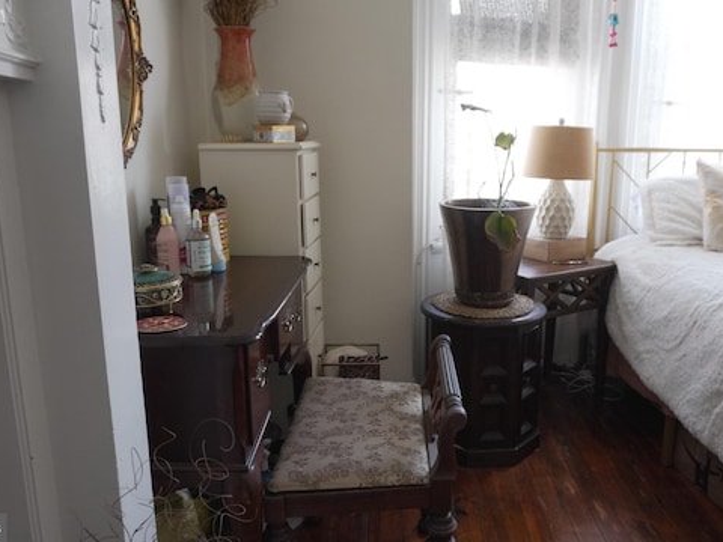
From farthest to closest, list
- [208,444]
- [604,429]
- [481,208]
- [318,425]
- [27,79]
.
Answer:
[604,429] → [481,208] → [318,425] → [208,444] → [27,79]

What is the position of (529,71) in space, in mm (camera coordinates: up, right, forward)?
(844, 711, 2591)

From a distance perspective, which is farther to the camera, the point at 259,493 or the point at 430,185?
the point at 430,185

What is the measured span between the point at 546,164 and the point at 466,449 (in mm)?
1103

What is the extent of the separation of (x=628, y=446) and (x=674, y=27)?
180 centimetres

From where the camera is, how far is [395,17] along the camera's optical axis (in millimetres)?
2231

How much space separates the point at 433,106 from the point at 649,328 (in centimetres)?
121

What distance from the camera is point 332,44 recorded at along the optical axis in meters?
2.27

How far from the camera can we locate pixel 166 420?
118cm

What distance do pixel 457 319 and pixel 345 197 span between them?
0.66 metres

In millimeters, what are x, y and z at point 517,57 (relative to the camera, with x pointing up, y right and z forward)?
(892, 654, 2567)

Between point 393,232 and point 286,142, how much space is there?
641 millimetres

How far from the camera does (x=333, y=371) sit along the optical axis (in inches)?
89.2

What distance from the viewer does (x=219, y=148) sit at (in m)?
1.90

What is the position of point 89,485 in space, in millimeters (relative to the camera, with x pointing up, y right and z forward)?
(-299, -377, 892)

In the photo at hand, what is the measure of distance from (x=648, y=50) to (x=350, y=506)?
2.37 meters

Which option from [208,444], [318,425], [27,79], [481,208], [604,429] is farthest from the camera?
[604,429]

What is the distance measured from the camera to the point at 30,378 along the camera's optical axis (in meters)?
0.84

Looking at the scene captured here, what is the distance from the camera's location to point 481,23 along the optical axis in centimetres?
252

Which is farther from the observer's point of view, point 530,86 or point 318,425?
point 530,86

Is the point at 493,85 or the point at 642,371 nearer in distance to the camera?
the point at 642,371

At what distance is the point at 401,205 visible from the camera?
7.74 feet

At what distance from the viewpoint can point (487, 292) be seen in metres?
2.09
